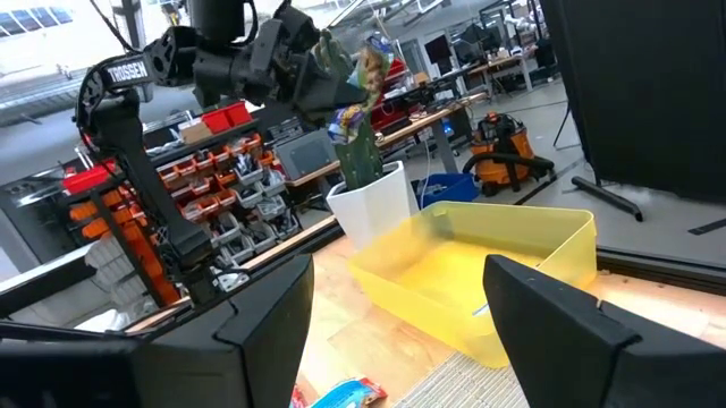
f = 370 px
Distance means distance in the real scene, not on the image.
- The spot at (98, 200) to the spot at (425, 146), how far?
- 10 feet
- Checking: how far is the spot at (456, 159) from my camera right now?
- 13 feet
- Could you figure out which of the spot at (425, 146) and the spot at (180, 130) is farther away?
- The spot at (425, 146)
